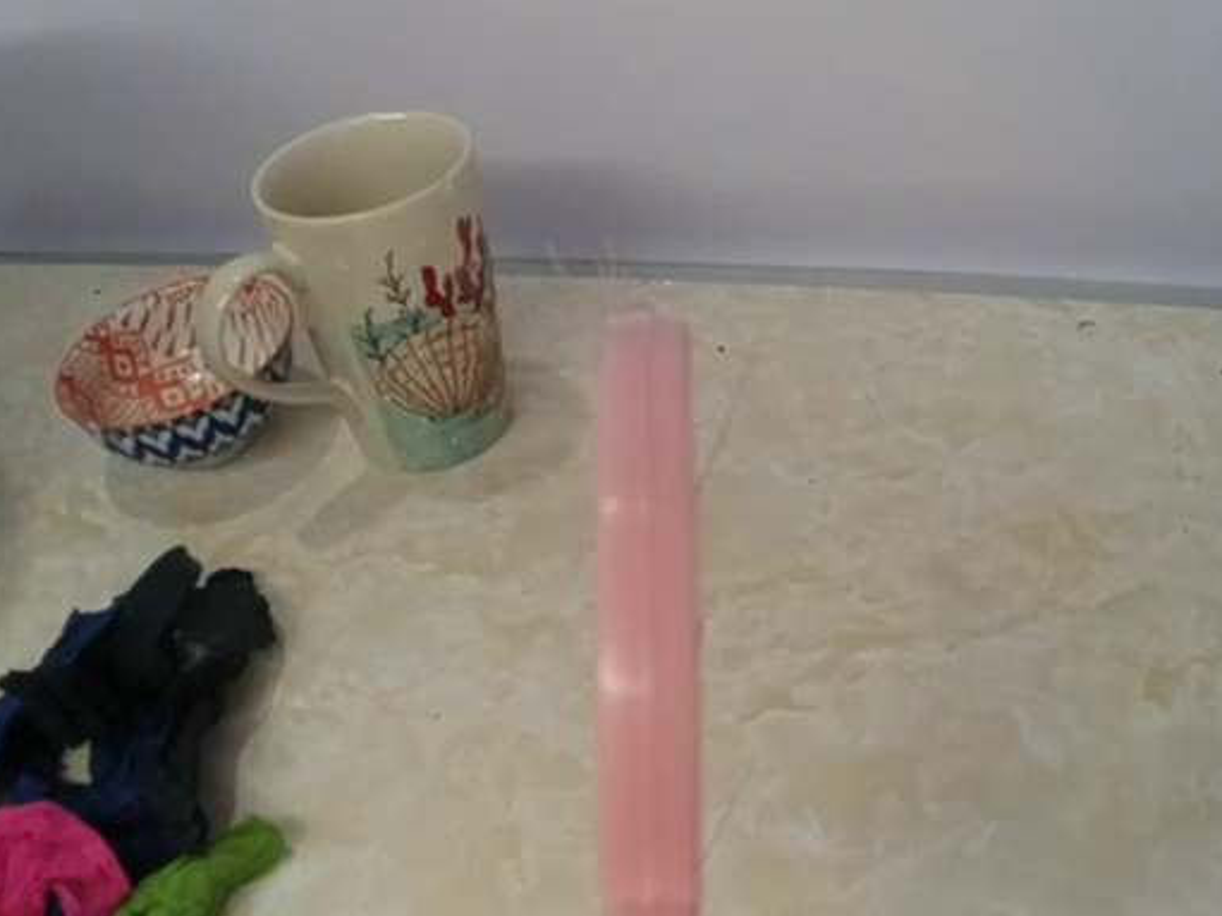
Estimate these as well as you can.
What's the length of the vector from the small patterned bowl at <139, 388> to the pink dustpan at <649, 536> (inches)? 20.7
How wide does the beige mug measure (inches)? 4.9
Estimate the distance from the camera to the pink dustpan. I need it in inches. 4.7
